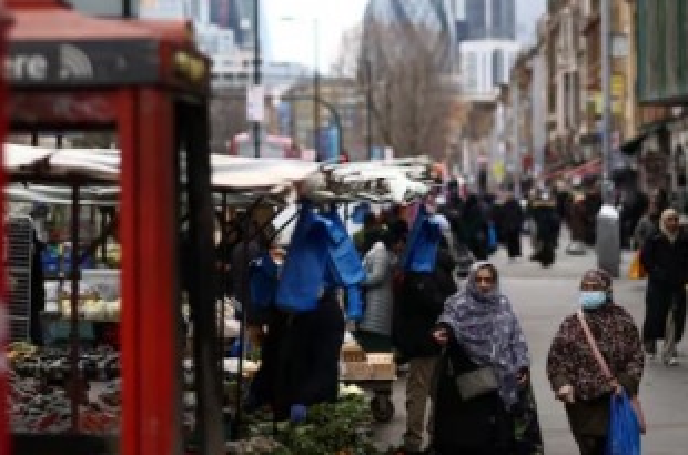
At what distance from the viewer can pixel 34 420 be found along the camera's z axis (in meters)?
11.4

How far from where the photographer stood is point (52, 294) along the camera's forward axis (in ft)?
81.4

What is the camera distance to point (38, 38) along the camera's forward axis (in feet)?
23.6

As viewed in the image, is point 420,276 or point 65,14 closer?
point 65,14

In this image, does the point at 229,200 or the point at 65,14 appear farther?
the point at 229,200

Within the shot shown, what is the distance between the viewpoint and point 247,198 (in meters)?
16.2

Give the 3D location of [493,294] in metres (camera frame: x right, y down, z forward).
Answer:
(1.04, 0.47, 15.54)

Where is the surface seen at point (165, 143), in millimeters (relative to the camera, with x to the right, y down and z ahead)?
(-592, -280, 7312)

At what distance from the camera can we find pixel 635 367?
13521 mm

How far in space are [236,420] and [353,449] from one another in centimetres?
97

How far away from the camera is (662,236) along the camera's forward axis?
25.2 metres

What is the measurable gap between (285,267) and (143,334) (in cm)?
856

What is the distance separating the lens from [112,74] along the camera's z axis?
717 cm

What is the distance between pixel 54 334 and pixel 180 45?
50.7 ft

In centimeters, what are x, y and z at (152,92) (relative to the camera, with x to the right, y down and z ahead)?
(-64, -45, 734)

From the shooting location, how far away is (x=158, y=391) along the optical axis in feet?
23.7

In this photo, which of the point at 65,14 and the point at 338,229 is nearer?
the point at 65,14

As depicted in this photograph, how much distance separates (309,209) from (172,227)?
750cm

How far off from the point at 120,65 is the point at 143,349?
94 centimetres

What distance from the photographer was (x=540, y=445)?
16.2m

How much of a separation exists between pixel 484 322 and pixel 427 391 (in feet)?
7.53
